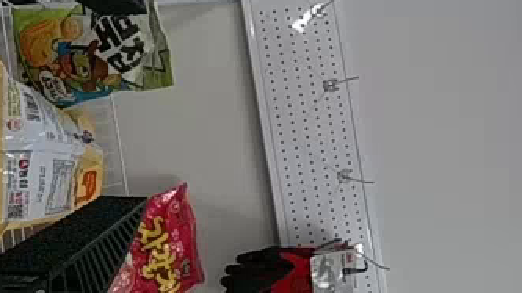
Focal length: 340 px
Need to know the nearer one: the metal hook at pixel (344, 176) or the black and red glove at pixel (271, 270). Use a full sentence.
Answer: The nearer to the camera, of the metal hook at pixel (344, 176) and the black and red glove at pixel (271, 270), is the black and red glove.
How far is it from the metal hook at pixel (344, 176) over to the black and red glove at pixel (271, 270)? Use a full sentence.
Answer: The actual distance between the metal hook at pixel (344, 176) and the black and red glove at pixel (271, 270) is close to 21.9 centimetres.
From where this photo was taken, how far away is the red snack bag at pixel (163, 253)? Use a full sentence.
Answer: Seen from the camera, the red snack bag at pixel (163, 253) lies at a depth of 54.1 centimetres.
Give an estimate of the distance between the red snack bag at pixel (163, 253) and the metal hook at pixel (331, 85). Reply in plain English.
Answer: Straight-line distance, the red snack bag at pixel (163, 253) to the metal hook at pixel (331, 85): 41.8 centimetres.
